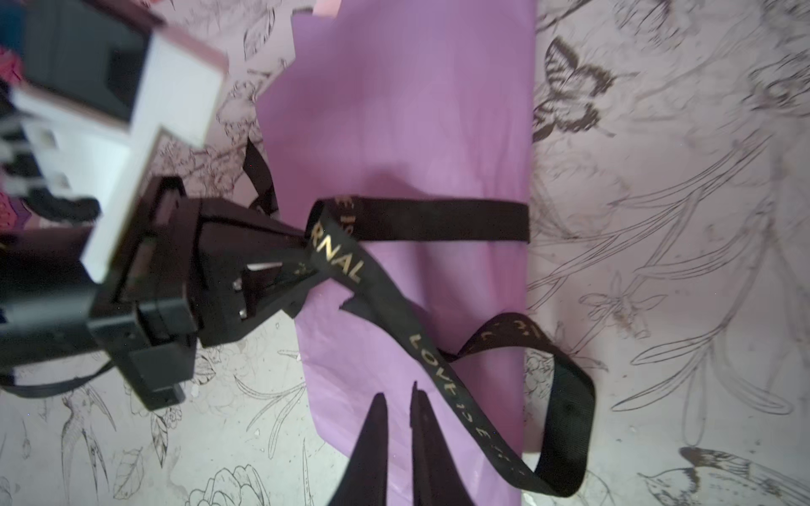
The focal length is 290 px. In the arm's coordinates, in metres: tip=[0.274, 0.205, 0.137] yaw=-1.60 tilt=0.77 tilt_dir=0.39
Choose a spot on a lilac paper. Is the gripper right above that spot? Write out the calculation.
Lilac paper: pixel (395, 111)
Spot straight below the gripper: (436, 374)
Gap right in the picture ≈ -0.027 m
Gap up in the picture ≈ 0.158 m
Picture right, in the arm's axes = (cos(yaw), sin(yaw)) = (cos(-1.60), sin(-1.60)) = (-0.029, -1.000)
Picture up, in the arm's axes = (-sin(yaw), cos(yaw)) = (1.000, -0.029)
Move = gap right × picture right + gap up × picture up = -0.027 × (-0.029, -1.000) + 0.158 × (1.000, -0.029) = (0.159, 0.022) m
Goal = tip + move = (0.274, 0.205) + (0.159, 0.022) = (0.433, 0.227) m
Length of the move = √(0.159² + 0.022²) = 0.161 m
Lined up (within 0.02 m)? 0.161 ≥ 0.02, so no
